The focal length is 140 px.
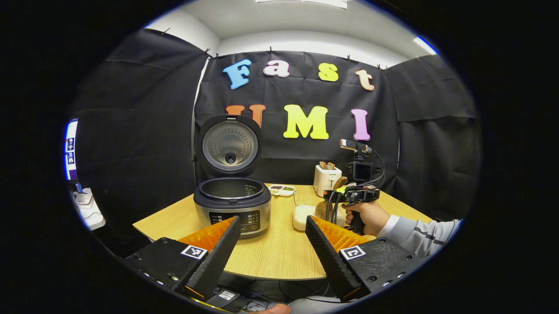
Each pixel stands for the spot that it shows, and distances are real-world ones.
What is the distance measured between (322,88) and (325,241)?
1.122 m

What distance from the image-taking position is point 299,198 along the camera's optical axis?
0.659 metres

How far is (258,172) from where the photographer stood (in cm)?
98.9

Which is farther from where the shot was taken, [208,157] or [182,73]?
[182,73]

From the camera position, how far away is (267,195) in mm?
370

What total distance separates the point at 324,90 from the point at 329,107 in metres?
0.158

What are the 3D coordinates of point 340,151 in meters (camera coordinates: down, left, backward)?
(-0.061, -0.456, -0.959)

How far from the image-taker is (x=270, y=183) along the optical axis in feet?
2.966

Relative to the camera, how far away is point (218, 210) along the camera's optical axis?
27.7 cm

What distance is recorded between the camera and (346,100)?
0.913 m

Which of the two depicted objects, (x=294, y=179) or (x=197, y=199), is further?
(x=294, y=179)

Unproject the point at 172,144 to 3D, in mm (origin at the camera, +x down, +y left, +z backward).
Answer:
(-112, 759, -775)

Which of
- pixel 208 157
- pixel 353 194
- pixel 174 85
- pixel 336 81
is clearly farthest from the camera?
pixel 336 81

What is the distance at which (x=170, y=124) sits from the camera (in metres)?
0.730

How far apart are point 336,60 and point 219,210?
4.720ft

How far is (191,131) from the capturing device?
0.954 m

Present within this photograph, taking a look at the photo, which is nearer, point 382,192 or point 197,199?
point 197,199

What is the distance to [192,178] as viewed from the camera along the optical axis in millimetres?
974

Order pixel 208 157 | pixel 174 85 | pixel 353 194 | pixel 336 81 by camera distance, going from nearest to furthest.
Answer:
1. pixel 353 194
2. pixel 208 157
3. pixel 174 85
4. pixel 336 81

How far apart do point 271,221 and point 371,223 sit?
1.070 feet

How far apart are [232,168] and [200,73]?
1.095 meters

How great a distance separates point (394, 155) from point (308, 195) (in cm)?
79.2

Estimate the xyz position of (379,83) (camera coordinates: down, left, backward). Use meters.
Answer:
(-0.774, -0.906, -0.829)
